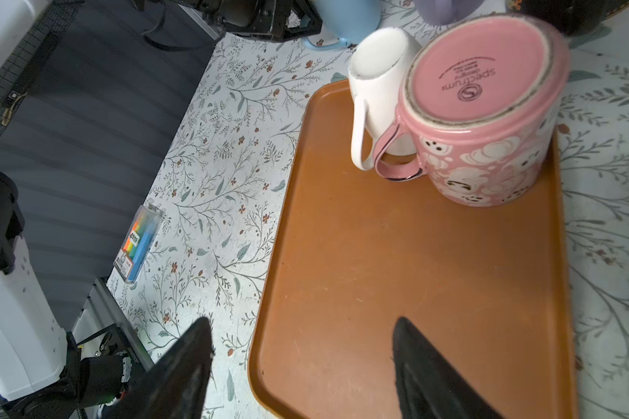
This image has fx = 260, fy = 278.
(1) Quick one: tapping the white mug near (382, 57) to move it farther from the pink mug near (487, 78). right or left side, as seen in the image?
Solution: right
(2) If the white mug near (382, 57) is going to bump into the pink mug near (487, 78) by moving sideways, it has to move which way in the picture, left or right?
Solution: right
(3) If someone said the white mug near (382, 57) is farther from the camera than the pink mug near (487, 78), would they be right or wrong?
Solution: right
